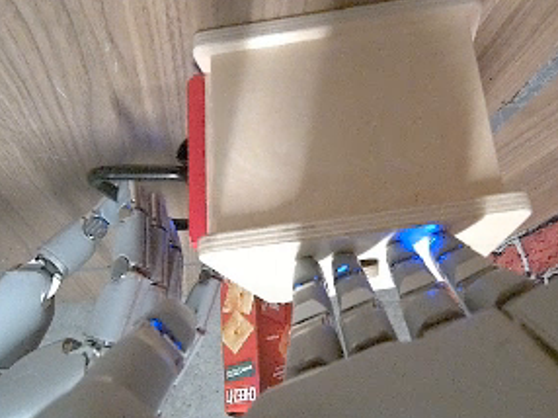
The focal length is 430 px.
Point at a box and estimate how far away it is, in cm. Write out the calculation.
Position in the image: (344, 110)
Endpoints: (205, 172), (490, 127)
Span in the image = √((490 − 205)² + (172 − 127)²) = 289 px
Actual span ≈ 12.5 cm
Distance from the camera = focal length × actual span / span in the image = 430 × 12.5 / 289 = 18.6 cm
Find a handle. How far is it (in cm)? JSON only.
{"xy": [129, 176], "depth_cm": 25.2}
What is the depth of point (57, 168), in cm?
33.6
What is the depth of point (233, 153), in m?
0.19
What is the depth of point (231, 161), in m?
0.19
